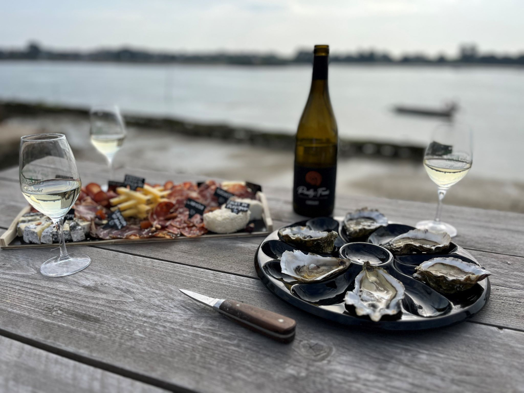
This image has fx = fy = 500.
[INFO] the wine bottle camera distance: 1009 mm.
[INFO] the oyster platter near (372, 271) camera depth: 589 mm.
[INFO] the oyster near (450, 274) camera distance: 606 mm.
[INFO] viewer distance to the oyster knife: 544 mm.
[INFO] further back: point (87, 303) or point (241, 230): Point (241, 230).
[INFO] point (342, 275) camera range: 604 mm.
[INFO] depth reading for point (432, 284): 590 mm.
